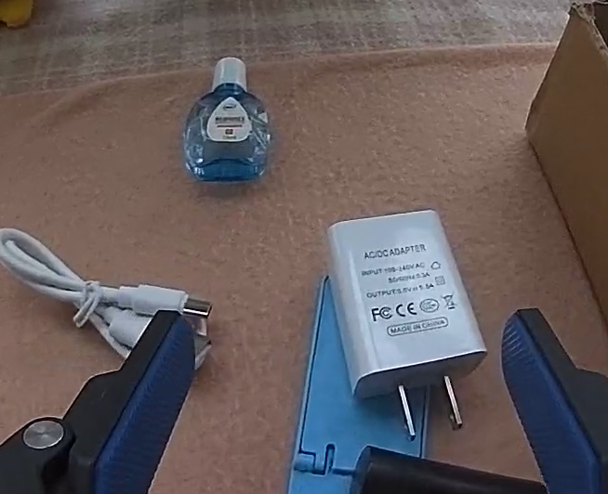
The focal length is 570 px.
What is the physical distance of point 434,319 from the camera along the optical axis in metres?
0.14

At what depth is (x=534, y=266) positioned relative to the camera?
17.6 cm

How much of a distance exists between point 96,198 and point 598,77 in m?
0.17

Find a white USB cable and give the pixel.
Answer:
[83,287]

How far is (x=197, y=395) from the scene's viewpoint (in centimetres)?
15.5

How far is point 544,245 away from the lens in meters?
0.18

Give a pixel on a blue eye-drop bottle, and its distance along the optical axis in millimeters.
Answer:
(226, 136), 180 millimeters

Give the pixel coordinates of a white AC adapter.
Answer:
(404, 295)

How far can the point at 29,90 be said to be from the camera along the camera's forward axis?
21.5cm

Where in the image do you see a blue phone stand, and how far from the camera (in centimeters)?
(315,388), 15.3 centimeters

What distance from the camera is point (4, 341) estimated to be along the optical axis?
16.0cm

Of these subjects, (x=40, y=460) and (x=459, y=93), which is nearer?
(x=40, y=460)

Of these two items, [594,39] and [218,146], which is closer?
[594,39]

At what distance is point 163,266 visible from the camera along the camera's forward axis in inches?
6.89

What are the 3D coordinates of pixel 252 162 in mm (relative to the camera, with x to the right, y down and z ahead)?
(-17, -27, 181)

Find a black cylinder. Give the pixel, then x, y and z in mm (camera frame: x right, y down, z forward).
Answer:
[452,489], at (34, 60, 127)

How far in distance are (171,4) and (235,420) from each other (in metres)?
0.19

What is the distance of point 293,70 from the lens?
216 mm

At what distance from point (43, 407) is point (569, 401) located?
13.8 centimetres

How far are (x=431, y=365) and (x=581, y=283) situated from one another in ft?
0.23

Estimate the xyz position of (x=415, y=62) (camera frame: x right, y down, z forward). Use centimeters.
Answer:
(4.5, -7.4, 22.0)

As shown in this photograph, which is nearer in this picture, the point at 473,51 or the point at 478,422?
the point at 478,422
